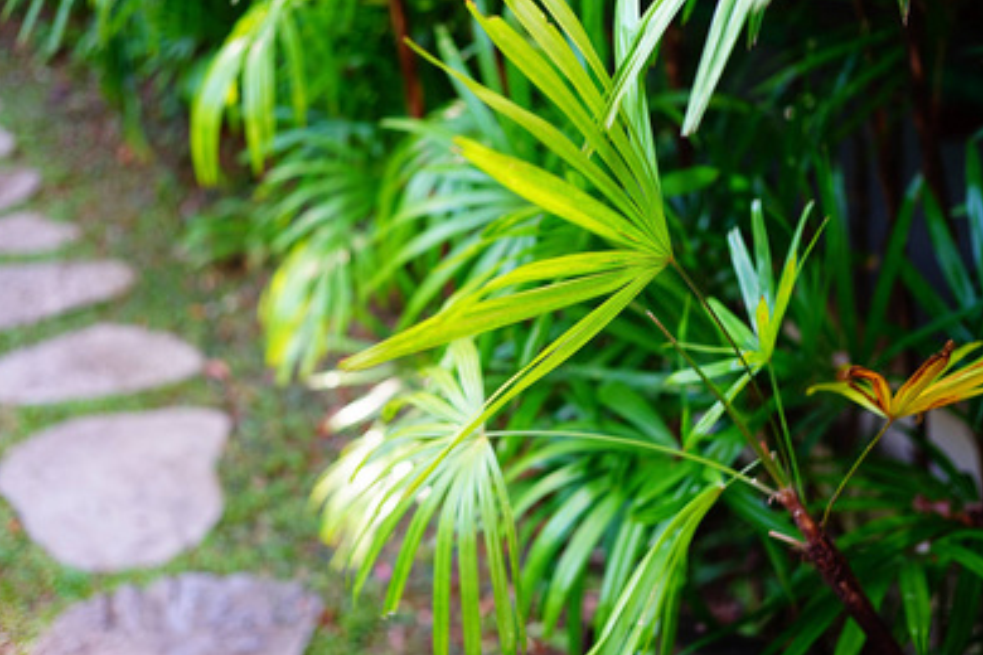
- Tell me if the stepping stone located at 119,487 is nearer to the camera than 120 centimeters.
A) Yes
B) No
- B) No
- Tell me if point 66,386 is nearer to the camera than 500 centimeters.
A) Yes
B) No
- A) Yes
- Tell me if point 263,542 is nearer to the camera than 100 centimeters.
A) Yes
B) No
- B) No
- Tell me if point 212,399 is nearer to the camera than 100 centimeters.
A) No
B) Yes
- A) No
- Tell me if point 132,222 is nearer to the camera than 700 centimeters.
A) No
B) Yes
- B) Yes
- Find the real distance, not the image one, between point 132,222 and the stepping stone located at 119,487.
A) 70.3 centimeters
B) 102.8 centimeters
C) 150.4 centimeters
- B) 102.8 centimeters
